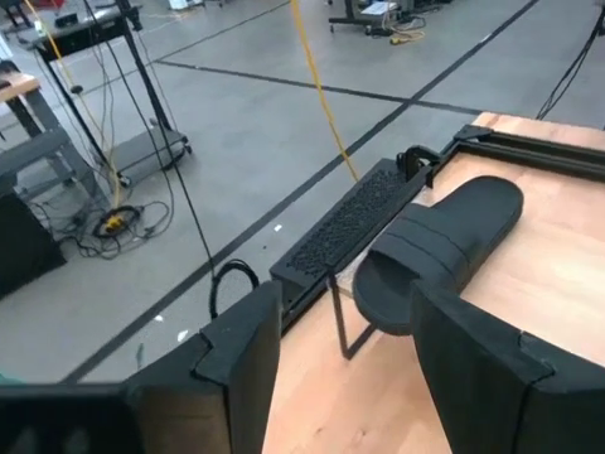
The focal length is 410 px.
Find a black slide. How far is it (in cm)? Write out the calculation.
Pixel: (439, 240)
Endpoints: (398, 214), (470, 278)
Span in the image = √((470 − 398)² + (278 − 214)²) = 96 px
True span ≈ 9.1 cm
Depth = focal length × true span / span in the image = 410 × 9.1 / 96 = 38.9 cm
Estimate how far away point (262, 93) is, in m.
3.507
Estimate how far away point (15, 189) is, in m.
2.198
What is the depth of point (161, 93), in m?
3.914
